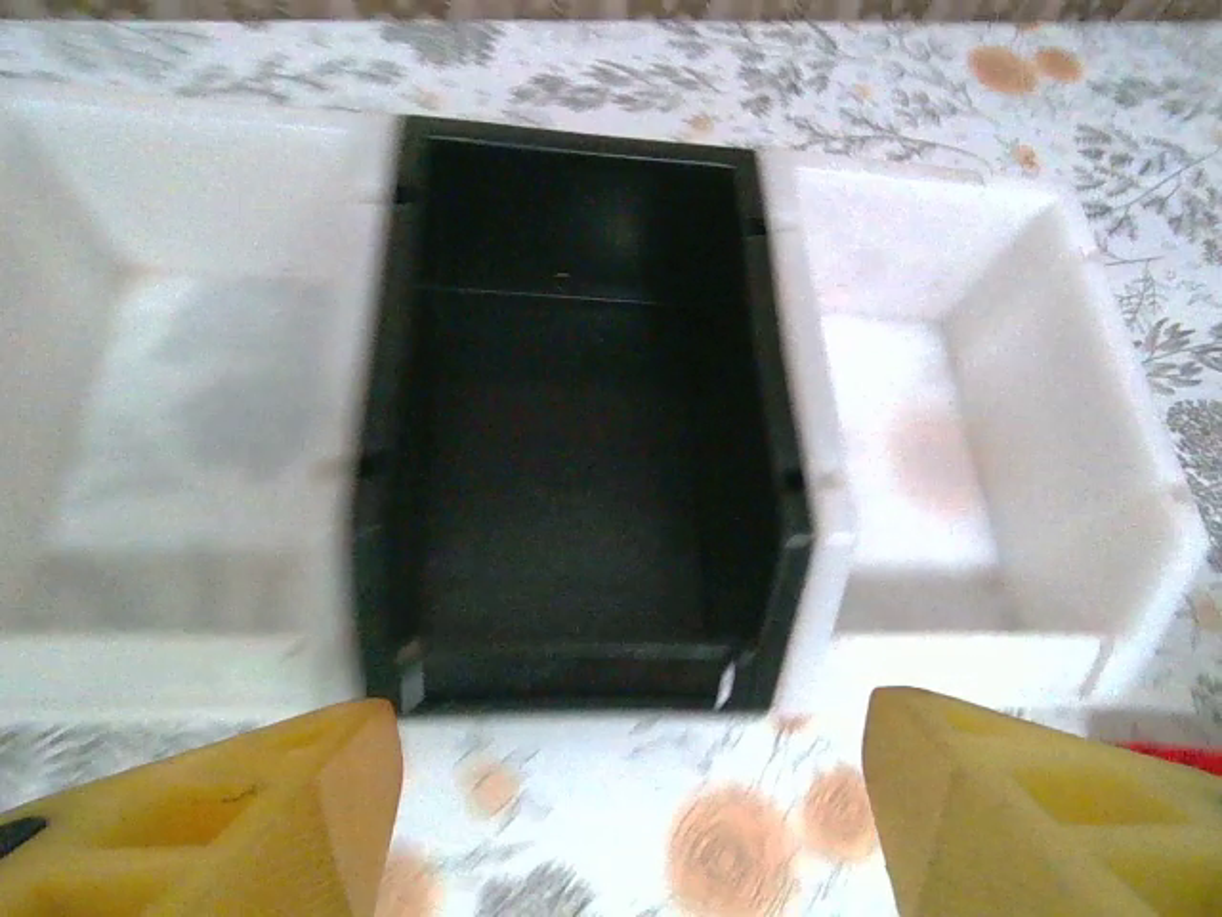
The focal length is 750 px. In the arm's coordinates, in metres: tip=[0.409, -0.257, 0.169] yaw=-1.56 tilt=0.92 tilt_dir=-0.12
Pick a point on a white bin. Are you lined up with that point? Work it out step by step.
White bin: at (172, 383)
Spot straight below the gripper: (549, 790)
Offset right in the picture ≈ -0.142 m
Offset up in the picture ≈ 0.136 m
Picture right, in the arm's axes = (cos(yaw), sin(yaw)) = (cos(-1.56), sin(-1.56)) = (0.011, -1.000)
Picture up, in the arm's axes = (-sin(yaw), cos(yaw)) = (1.000, 0.011)
Move = offset right × picture right + offset up × picture up = -0.142 × (0.011, -1.000) + 0.136 × (1.000, 0.011) = (0.134, 0.143) m
Goal = tip + move = (0.409, -0.257) + (0.134, 0.143) = (0.543, -0.114) m
Length of the move = √(0.134² + 0.143²) = 0.196 m
Lined up (within 0.02 m)? 0.196 ≥ 0.02, so no
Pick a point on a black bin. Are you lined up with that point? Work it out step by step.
Black bin: at (573, 402)
Spot straight below the gripper: (549, 790)
Offset right in the picture ≈ 0.004 m
Offset up in the picture ≈ 0.137 m
Picture right, in the arm's axes = (cos(yaw), sin(yaw)) = (cos(-1.56), sin(-1.56)) = (0.011, -1.000)
Picture up, in the arm's axes = (-sin(yaw), cos(yaw)) = (1.000, 0.011)
Move = offset right × picture right + offset up × picture up = 0.004 × (0.011, -1.000) + 0.137 × (1.000, 0.011) = (0.137, -0.002) m
Goal = tip + move = (0.409, -0.257) + (0.137, -0.002) = (0.546, -0.259) m
Length of the move = √(0.137² + (-0.002)²) = 0.137 m
Lined up (within 0.02 m)? 0.137 ≥ 0.02, so no
